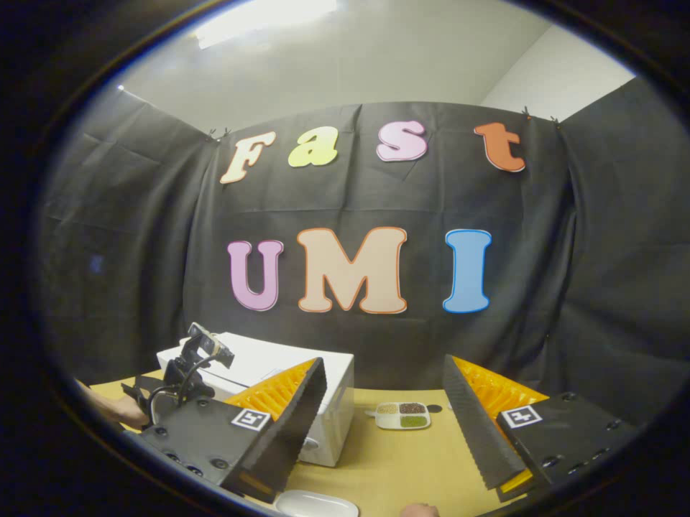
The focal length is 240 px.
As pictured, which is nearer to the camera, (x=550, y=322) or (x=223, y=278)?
(x=550, y=322)

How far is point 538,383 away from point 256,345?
1.022 metres

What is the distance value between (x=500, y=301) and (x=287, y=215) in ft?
2.764

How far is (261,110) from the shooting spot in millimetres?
1196

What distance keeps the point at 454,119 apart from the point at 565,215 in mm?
643

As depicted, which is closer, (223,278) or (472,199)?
(472,199)

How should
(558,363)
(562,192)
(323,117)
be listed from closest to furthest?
(558,363) → (562,192) → (323,117)

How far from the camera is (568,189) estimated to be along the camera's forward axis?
54.2cm

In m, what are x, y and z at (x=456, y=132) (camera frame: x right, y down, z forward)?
(0.425, -0.592, 0.728)

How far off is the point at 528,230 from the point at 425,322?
1.727ft

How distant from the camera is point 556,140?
1.851 ft

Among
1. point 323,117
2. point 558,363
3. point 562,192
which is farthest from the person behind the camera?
point 323,117

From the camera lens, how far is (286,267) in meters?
0.829

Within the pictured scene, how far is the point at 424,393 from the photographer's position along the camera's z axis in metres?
0.648

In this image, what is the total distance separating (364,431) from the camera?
460 mm

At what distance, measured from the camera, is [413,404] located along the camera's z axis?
0.566 m

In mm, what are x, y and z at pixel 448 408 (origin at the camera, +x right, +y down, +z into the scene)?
(298, 542, 527)

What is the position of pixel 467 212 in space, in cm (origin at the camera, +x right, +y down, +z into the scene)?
(41.0, -18.4, 69.4)

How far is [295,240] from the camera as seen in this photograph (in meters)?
0.832

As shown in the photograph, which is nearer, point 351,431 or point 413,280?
point 351,431

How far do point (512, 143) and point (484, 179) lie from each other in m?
0.284

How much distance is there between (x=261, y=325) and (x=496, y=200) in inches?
40.11

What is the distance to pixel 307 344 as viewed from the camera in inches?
30.77
